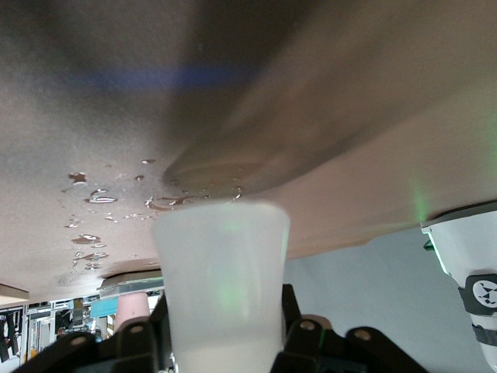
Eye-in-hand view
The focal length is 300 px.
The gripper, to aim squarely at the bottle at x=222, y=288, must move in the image up.
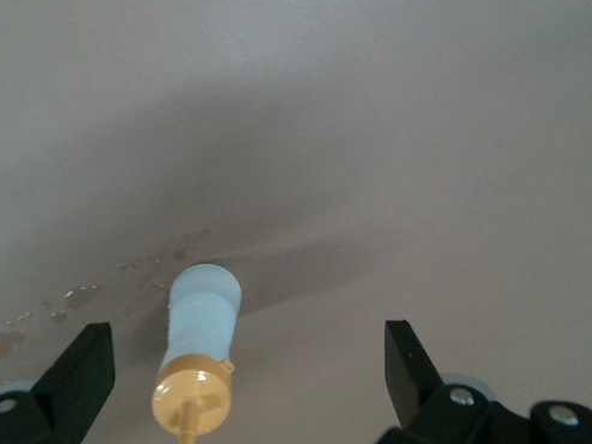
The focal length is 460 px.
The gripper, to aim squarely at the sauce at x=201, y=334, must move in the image down.
